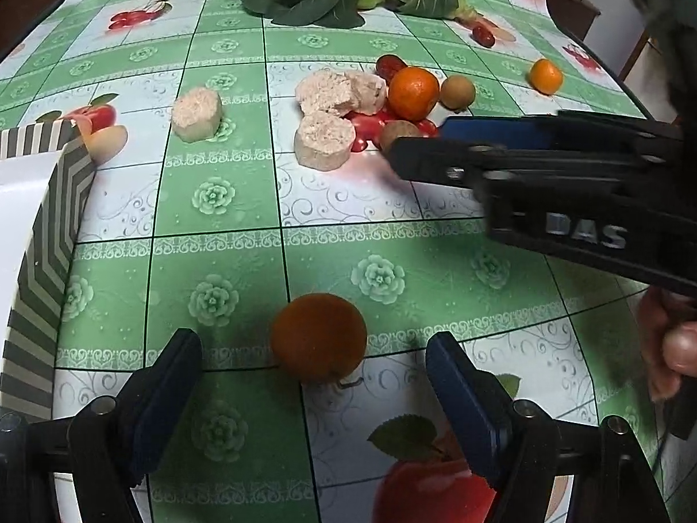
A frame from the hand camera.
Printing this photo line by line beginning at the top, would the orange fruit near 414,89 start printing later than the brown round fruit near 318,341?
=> No.
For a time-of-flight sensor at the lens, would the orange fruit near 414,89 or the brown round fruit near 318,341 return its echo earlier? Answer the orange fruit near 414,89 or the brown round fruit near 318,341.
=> The brown round fruit.
